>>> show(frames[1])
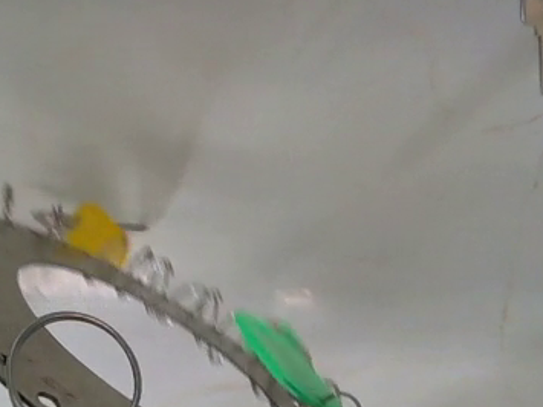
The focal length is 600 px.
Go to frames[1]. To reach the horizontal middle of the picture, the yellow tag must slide right.
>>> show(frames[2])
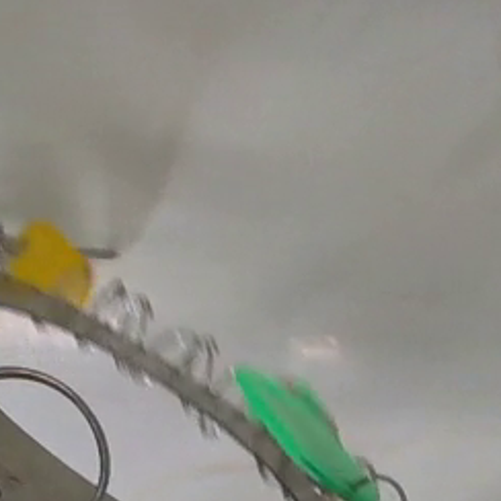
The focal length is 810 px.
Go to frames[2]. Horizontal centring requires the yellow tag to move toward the right.
